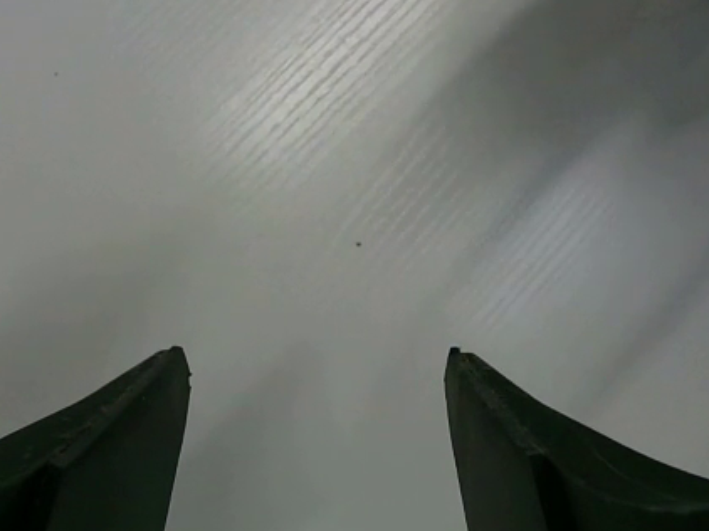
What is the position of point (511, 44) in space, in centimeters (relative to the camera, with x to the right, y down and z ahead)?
(6.5, -9.1, 27.5)

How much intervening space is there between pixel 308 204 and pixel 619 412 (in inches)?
6.75

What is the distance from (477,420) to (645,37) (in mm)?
237

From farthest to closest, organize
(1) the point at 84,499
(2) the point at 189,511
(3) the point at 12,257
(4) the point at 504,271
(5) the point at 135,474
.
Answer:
(4) the point at 504,271, (2) the point at 189,511, (3) the point at 12,257, (5) the point at 135,474, (1) the point at 84,499

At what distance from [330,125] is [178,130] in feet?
0.190

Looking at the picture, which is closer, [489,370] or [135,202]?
[489,370]

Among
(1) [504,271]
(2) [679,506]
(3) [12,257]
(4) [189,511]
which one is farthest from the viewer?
(1) [504,271]

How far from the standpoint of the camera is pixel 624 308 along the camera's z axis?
297 millimetres

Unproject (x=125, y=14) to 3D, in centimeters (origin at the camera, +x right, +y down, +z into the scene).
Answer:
(-8.4, -9.2, 24.1)

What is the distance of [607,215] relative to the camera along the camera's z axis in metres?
0.291

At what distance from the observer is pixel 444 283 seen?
27.7 centimetres

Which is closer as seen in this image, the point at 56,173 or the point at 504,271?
the point at 56,173

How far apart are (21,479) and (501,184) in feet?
0.769

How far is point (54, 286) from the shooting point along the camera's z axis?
0.242 meters

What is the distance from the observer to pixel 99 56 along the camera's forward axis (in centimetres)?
24.0

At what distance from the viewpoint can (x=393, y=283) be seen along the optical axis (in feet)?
0.892

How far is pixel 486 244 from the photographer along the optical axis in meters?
0.279

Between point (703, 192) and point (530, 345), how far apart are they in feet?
0.352

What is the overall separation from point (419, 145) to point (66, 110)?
135mm

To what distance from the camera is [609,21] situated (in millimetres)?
284

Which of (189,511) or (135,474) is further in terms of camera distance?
(189,511)

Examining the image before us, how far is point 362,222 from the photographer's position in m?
0.267

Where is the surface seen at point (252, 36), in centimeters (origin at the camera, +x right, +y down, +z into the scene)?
(-3.9, -8.7, 25.2)
